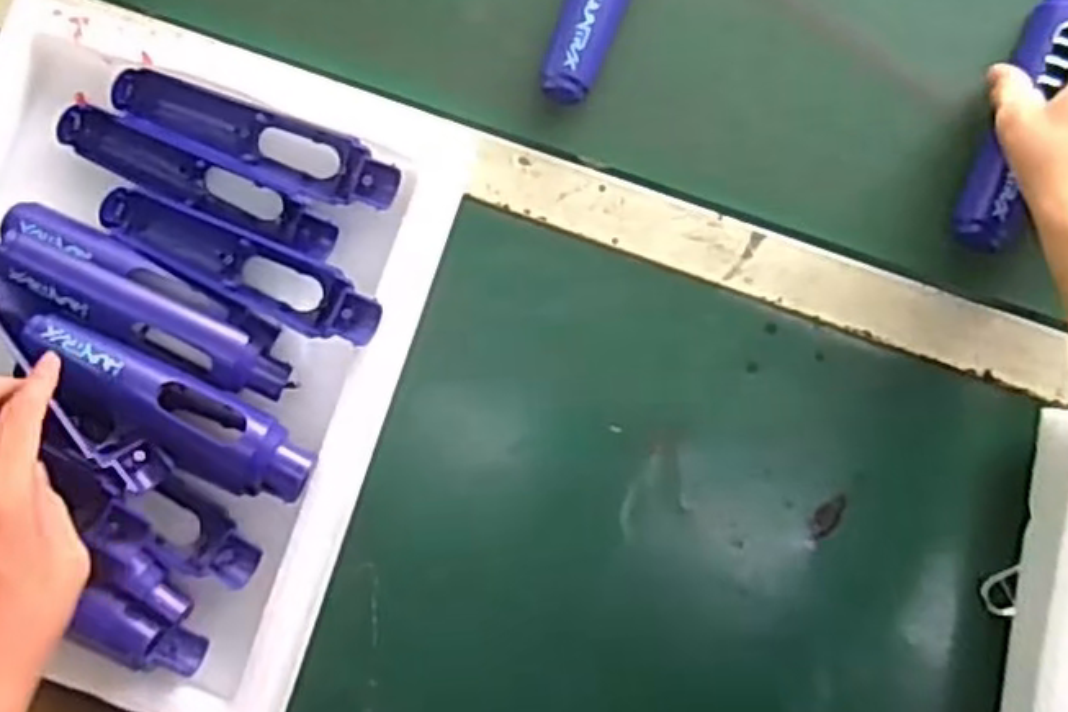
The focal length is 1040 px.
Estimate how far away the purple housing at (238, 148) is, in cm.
59.5
